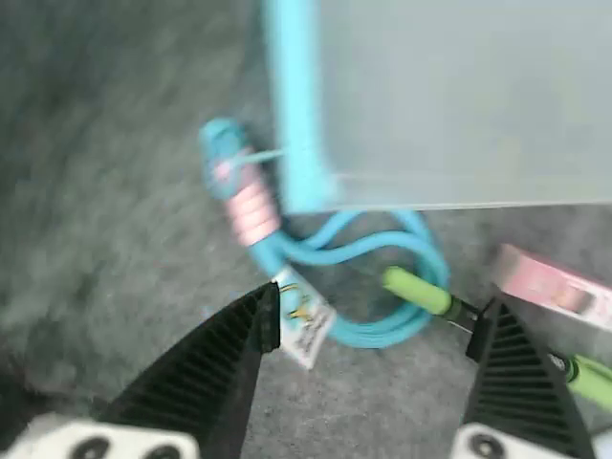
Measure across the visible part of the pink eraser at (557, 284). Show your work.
Actual size ≈ 1.7 cm
Endpoints: (548, 308), (564, 269)
Size in the image = √((564 − 548)² + (308 − 269)²) = 42 px
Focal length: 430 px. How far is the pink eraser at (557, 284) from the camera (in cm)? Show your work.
Distance = focal length × actual size ÷ size in the image = 430 × 1.7 ÷ 42 = 17.4 cm
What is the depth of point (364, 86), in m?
0.150
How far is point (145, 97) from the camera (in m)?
0.147
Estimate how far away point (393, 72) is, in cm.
14.9
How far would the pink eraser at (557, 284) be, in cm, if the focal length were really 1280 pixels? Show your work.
Distance = focal length × actual size ÷ size in the image = 1280 × 1.7 ÷ 42 = 51.8 cm
